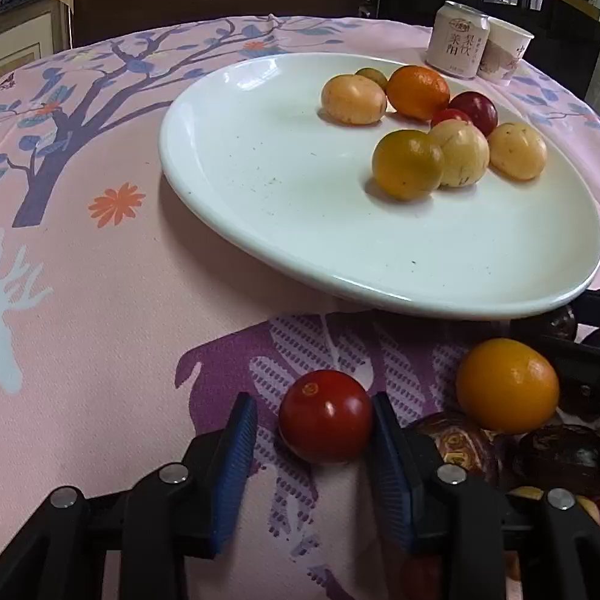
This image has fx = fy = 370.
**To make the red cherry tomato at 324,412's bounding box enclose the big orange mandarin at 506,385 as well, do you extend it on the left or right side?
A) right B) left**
A

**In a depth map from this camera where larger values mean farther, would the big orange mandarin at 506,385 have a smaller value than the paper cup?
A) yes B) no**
A

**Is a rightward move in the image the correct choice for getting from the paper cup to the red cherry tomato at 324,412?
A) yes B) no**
B

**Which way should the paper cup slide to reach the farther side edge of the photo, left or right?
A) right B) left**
B

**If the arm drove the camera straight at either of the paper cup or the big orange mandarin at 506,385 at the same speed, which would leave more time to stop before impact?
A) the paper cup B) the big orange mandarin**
A

